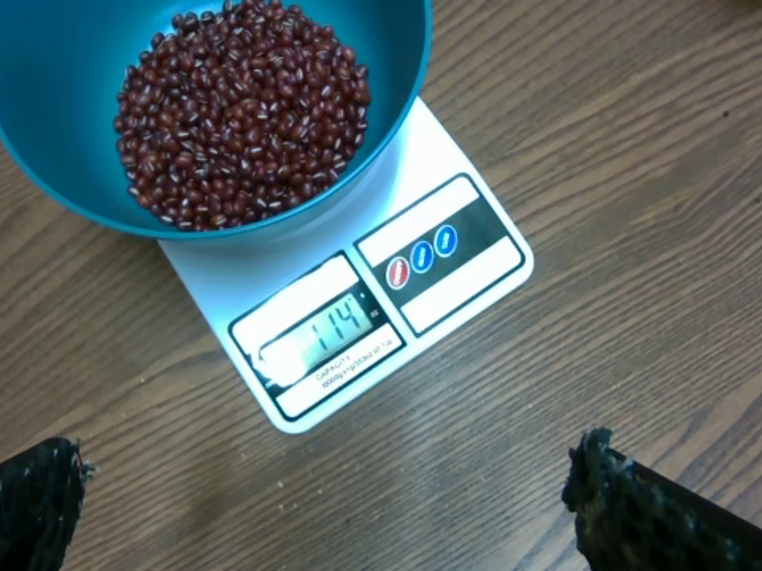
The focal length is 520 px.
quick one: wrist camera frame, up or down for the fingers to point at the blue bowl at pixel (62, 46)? up
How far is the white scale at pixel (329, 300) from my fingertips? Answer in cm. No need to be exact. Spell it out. sixteen centimetres
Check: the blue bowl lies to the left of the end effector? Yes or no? yes
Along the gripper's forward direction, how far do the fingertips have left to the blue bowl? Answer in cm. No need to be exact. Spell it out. seventeen centimetres
